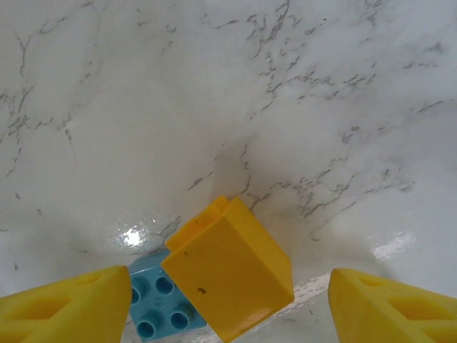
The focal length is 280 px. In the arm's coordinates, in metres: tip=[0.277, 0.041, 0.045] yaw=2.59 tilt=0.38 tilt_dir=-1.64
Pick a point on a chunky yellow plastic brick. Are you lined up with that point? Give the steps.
Chunky yellow plastic brick: pixel (221, 286)
Spot straight below the gripper: (231, 278)
Offset right in the image: about -0.004 m
Offset up in the image: about -0.003 m
Image right, in the arm's axes = (cos(yaw), sin(yaw)) = (cos(2.59), sin(2.59)) = (-0.852, 0.524)
Image up, in the arm's axes = (-sin(yaw), cos(yaw)) = (-0.524, -0.852)
Move = offset right * image right + offset up * image up = -0.004 * (-0.852, 0.524) + (-0.003) * (-0.524, -0.852) = (0.005, 0.000) m
New position = tip + move = (0.277, 0.041) + (0.005, 0.000) = (0.282, 0.041) m
Length of the move = sqrt(0.005^2 + 0.000^2) = 0.005 m
Lined up (within 0.02 m)? 0.005 < 0.02, so yes
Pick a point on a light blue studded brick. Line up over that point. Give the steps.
Light blue studded brick: pixel (153, 304)
Spot straight below the gripper: (231, 278)
Offset right in the image: about -0.035 m
Offset up in the image: about -0.019 m
Image right, in the arm's axes = (cos(yaw), sin(yaw)) = (cos(2.59), sin(2.59)) = (-0.852, 0.524)
Image up, in the arm's axes = (-sin(yaw), cos(yaw)) = (-0.524, -0.852)
Move = offset right * image right + offset up * image up = -0.035 * (-0.852, 0.524) + (-0.019) * (-0.524, -0.852) = (0.040, -0.002) m
New position = tip + move = (0.277, 0.041) + (0.040, -0.002) = (0.317, 0.039) m
Length of the move = sqrt(0.040^2 + (-0.002)^2) = 0.040 m
Lined up already (within 0.02 m)? 0.040 >= 0.02, so no
